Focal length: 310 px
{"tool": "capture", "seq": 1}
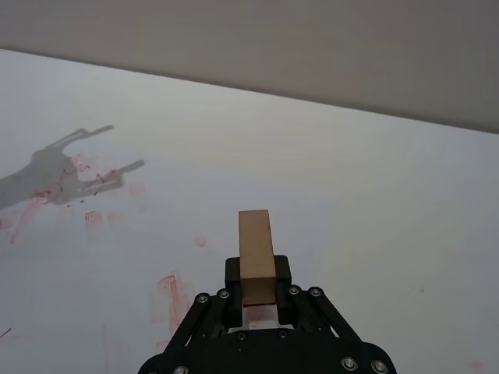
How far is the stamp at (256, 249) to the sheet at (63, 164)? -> The straight-line distance between the stamp at (256, 249) and the sheet at (63, 164) is 247 millimeters.
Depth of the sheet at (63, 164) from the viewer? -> The range from the camera to the sheet at (63, 164) is 307 millimeters.
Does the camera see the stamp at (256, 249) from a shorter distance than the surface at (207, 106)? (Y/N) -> Y
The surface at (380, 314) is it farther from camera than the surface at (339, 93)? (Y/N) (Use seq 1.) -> N
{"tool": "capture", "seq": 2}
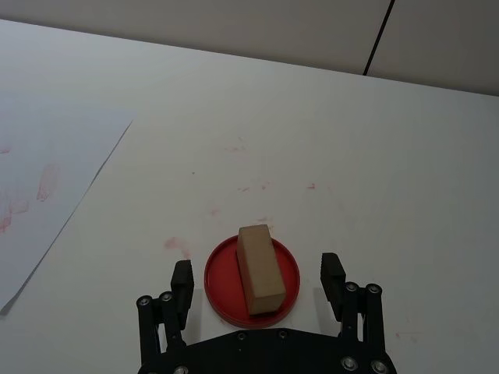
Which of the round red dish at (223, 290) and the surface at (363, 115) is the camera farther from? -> As for the round red dish at (223, 290) and the surface at (363, 115), the farther away is the surface at (363, 115).
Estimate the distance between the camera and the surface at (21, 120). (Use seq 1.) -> From the lens, the surface at (21, 120) is about 345 millimeters away.
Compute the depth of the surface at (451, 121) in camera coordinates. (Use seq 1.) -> From where the picture was taken, the surface at (451, 121) is about 357 millimeters away.
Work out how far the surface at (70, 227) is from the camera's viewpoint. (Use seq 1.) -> The surface at (70, 227) sits 262 millimeters from the camera.
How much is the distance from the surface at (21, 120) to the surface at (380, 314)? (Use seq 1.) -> The surface at (380, 314) lies at a distance from the surface at (21, 120) of about 410 millimeters.
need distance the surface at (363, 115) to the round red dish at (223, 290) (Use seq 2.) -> The vector from the surface at (363, 115) to the round red dish at (223, 290) has a length of 263 millimeters.
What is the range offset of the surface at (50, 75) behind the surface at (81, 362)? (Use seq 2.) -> Subtracting the depth of the surface at (81, 362) from that of the surface at (50, 75) gives 158 millimeters.
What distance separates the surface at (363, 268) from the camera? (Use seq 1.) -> Looking through the camera, the surface at (363, 268) is about 234 millimeters away.
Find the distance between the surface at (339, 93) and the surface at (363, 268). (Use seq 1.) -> The surface at (339, 93) and the surface at (363, 268) sit about 238 millimeters from each other.
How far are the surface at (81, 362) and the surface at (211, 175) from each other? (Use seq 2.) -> Taking depth into account, the surface at (81, 362) and the surface at (211, 175) are 170 millimeters apart.
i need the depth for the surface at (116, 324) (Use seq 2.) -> Measured from the camera, the surface at (116, 324) is 203 millimeters away.
